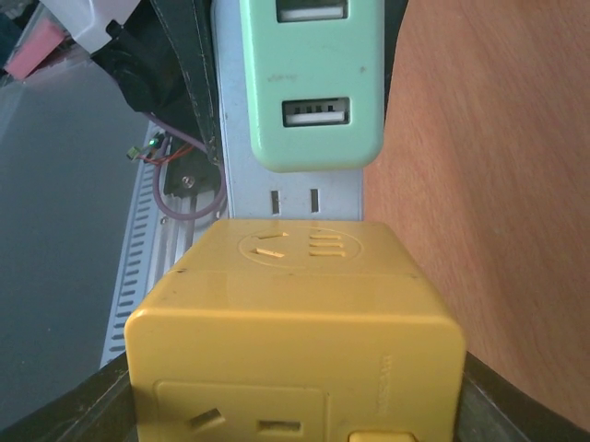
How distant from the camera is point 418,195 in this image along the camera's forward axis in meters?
0.308

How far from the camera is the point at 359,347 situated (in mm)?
64

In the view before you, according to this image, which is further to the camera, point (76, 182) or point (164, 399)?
point (76, 182)

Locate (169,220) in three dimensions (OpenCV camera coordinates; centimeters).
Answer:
(-13.5, 0.2, 39.8)

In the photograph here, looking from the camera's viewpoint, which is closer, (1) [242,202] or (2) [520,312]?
(1) [242,202]

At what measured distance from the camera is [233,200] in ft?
0.377

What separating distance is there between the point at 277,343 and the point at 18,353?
45.3 centimetres

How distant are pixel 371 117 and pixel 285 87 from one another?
2.2 cm

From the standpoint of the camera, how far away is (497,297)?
25.1 centimetres

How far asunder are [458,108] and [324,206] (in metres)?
0.280

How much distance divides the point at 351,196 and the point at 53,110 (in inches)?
27.26

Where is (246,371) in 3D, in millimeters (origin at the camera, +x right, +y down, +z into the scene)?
(-8, 28, 66)

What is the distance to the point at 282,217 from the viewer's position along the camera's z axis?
0.374ft

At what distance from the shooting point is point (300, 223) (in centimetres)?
11.0

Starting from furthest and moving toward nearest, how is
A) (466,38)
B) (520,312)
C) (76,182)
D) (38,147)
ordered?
(38,147) > (76,182) > (466,38) > (520,312)

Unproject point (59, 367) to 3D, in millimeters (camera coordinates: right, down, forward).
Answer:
(-233, 150, 359)

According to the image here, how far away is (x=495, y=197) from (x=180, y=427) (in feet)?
0.936

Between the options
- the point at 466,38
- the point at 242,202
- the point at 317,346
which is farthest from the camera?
the point at 466,38

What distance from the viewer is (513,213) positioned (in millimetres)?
273

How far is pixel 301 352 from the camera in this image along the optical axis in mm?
65

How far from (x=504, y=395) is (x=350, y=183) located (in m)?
0.066

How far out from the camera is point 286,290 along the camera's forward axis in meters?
0.072

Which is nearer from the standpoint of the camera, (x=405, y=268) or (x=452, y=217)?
(x=405, y=268)
